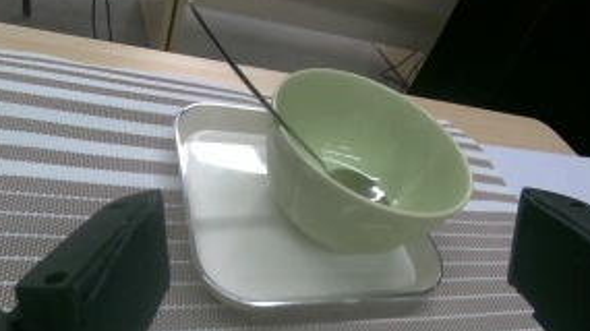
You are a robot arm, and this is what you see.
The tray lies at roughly 9.4 inches from the camera.
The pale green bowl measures 4.4 inches across.
